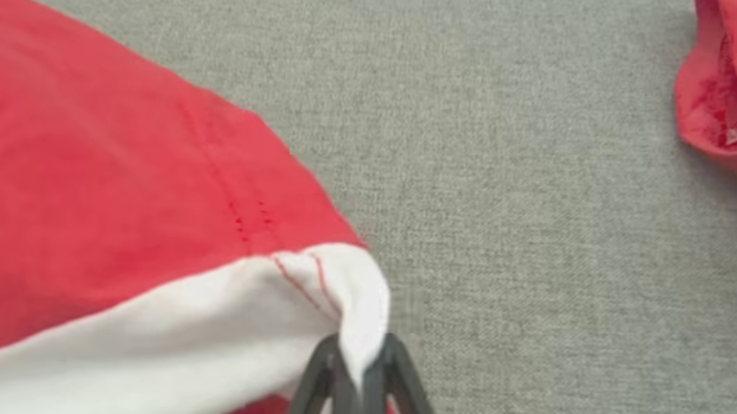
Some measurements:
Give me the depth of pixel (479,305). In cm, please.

16.3 centimetres

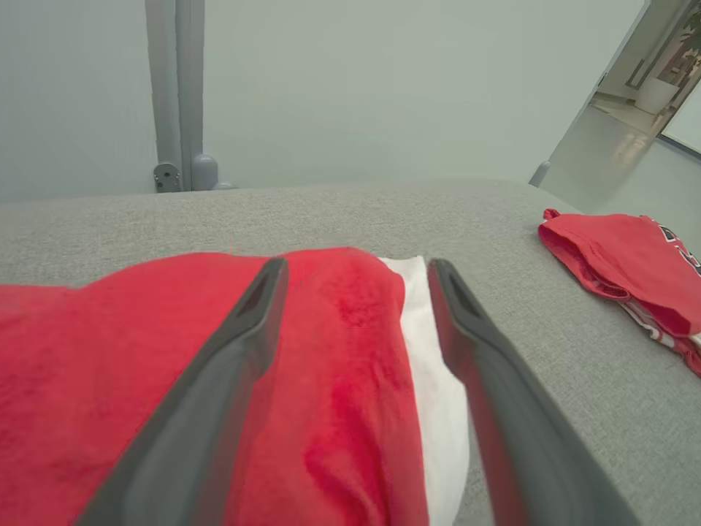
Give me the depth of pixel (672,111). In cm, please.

363.0 centimetres

